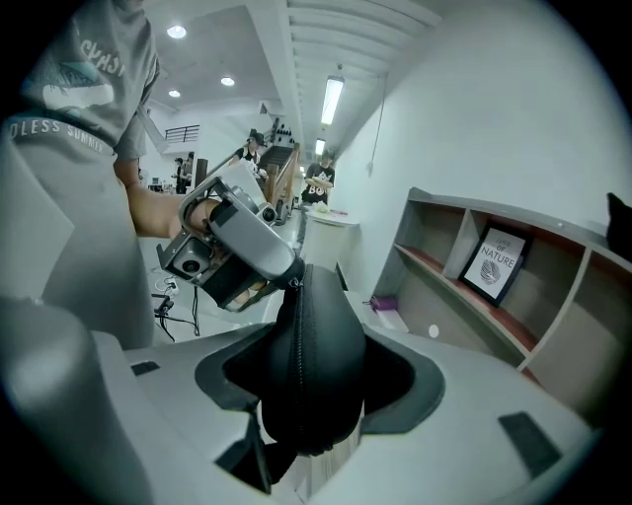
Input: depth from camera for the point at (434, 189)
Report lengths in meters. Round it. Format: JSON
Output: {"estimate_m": 0.56}
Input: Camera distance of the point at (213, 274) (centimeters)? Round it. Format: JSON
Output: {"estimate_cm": 13}
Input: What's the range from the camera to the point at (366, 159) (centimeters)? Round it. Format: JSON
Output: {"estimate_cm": 155}
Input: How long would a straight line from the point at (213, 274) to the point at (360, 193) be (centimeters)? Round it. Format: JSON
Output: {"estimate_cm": 176}
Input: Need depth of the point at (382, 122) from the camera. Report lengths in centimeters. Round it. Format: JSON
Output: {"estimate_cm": 116}
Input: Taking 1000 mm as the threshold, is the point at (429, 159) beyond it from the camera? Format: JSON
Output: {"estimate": false}
